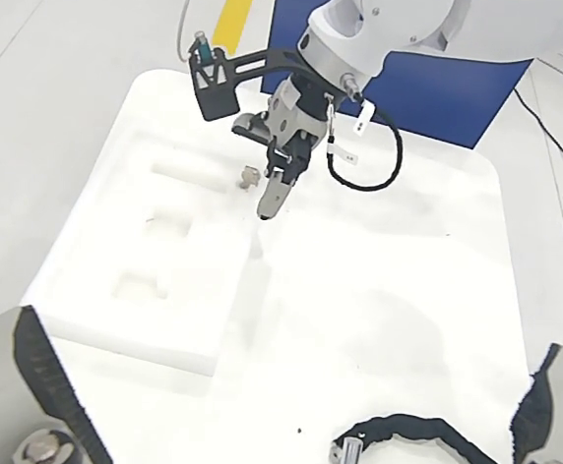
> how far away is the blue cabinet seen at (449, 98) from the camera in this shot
0.83 m
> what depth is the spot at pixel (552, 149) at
1.99 m
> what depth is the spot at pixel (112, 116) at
1.56 m
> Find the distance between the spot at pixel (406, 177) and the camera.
0.75 m
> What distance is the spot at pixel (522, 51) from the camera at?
0.43 m
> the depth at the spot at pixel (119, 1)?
1.93 m
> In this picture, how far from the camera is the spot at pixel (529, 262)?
1.57 m
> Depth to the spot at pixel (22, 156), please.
1.40 m
